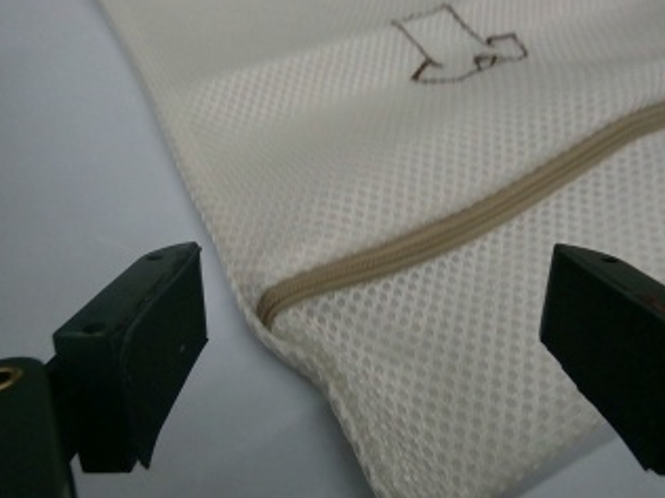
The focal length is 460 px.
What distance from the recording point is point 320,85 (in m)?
0.206

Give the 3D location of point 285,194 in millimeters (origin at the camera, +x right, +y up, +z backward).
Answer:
(-18, 21, -172)

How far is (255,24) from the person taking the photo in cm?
24.8

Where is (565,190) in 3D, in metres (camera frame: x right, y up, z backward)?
(0.083, 0.021, -0.164)

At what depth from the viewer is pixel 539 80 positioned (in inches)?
7.44

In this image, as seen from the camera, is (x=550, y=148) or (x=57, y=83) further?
(x=57, y=83)

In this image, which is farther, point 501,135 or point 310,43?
point 310,43

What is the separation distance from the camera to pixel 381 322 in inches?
5.60

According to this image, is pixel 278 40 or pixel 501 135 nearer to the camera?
pixel 501 135

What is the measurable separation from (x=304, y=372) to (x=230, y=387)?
22 millimetres

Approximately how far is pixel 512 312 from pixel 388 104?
99 mm

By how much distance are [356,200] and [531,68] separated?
0.106 meters

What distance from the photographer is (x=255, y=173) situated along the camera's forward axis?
0.182m

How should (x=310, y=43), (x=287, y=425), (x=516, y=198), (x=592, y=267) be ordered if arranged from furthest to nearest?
(x=310, y=43) > (x=516, y=198) > (x=287, y=425) > (x=592, y=267)

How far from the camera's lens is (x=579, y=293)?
8.5 centimetres

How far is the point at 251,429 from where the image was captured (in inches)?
4.91

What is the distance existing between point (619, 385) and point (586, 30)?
20.6cm

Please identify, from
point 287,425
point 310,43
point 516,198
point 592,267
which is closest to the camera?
point 592,267

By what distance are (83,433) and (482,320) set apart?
0.371ft

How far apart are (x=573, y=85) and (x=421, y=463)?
156mm

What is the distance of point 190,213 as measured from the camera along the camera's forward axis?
172 mm

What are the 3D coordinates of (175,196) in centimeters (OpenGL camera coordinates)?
(-6.1, 2.0, -17.7)

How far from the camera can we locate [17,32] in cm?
25.7
